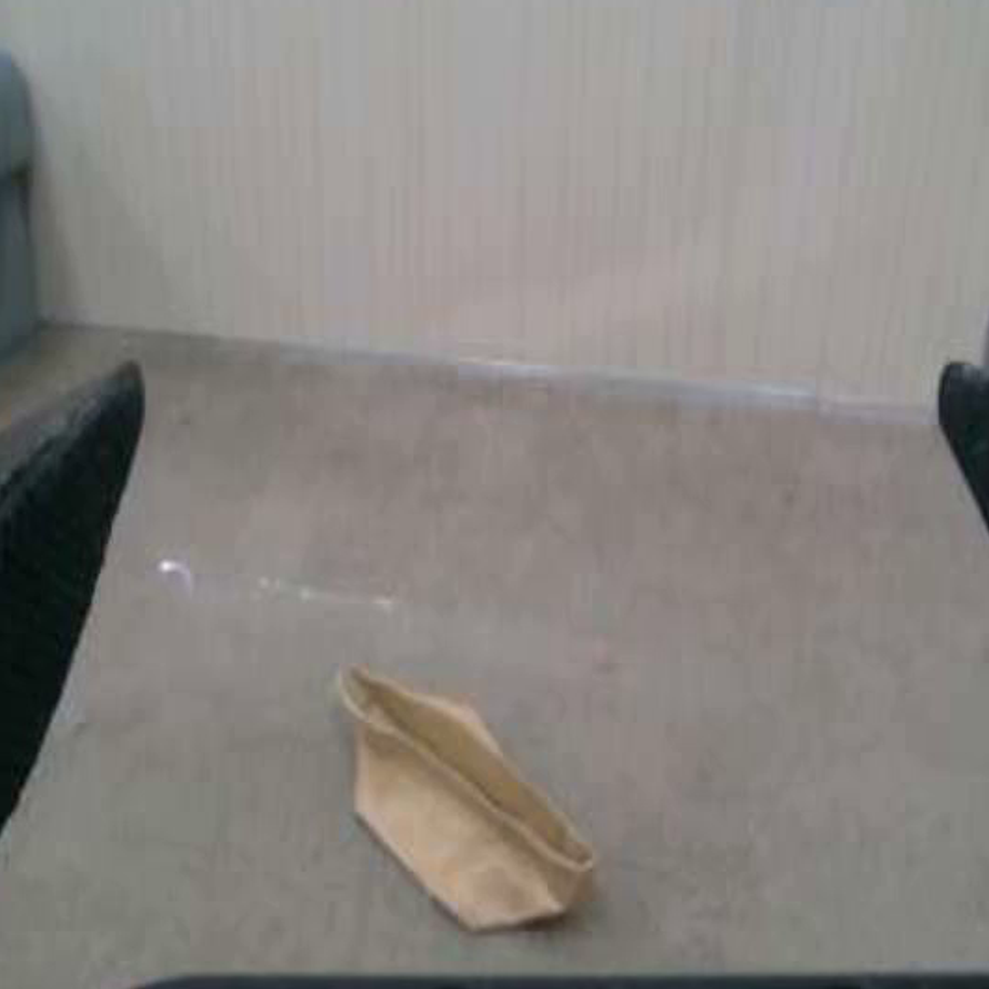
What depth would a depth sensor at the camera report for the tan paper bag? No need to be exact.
588 mm
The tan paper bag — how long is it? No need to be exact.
210 mm
